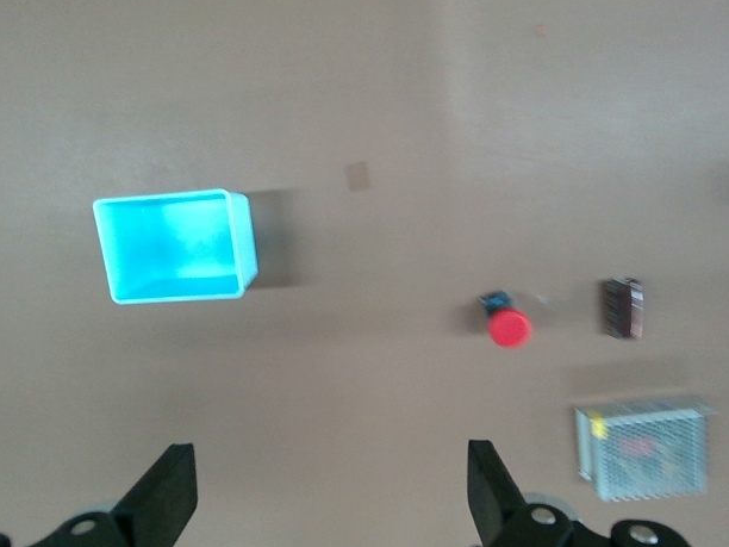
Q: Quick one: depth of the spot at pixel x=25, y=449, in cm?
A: 62.2
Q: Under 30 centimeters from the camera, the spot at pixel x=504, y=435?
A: no
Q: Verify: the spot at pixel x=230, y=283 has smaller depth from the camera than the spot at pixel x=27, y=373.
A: yes
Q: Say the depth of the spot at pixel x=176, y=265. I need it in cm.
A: 54.6
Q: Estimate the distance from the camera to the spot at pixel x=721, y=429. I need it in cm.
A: 52.8
